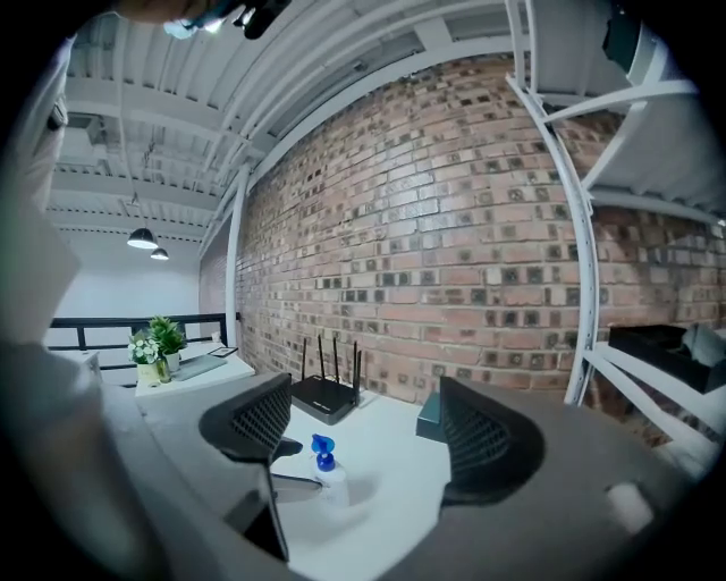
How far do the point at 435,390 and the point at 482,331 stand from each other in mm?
250

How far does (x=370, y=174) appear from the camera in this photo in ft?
2.18

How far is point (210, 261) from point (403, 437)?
4176mm

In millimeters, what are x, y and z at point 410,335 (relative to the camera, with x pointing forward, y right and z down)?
(564, 151, 150)

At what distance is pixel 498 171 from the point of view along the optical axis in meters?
0.40

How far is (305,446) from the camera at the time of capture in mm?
345

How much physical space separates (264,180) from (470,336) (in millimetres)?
1922

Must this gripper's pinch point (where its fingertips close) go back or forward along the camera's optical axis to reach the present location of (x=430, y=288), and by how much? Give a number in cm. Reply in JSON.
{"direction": "forward", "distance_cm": 42.4}

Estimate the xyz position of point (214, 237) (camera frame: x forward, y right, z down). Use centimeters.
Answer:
(265.3, -295.2, -104.8)

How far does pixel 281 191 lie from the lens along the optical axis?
109.6 cm

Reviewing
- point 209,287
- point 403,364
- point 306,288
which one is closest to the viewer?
point 403,364

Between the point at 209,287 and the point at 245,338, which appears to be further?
the point at 209,287

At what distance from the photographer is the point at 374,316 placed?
64.5 cm

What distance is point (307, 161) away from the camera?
936 millimetres

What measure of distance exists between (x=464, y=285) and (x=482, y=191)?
307 millimetres

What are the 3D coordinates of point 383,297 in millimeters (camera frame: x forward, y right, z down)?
(624, 67, 25)

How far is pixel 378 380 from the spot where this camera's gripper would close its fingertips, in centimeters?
60.3

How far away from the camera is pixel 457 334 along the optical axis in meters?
0.48

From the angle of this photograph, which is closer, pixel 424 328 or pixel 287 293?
pixel 424 328

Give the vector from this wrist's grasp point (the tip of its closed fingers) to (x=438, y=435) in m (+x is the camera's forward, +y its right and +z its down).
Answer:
(0.246, 0.198, 0.326)

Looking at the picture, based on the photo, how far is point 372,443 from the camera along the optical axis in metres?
0.37

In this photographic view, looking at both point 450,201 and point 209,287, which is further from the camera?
point 209,287

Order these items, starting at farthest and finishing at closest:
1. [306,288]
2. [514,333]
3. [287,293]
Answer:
[287,293]
[306,288]
[514,333]

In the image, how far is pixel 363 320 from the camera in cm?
67.2

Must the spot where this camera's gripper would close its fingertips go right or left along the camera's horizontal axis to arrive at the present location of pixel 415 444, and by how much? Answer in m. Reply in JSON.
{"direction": "right", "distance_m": 0.140}

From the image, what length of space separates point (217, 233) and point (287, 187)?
2.70 meters

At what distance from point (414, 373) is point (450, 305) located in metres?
0.26
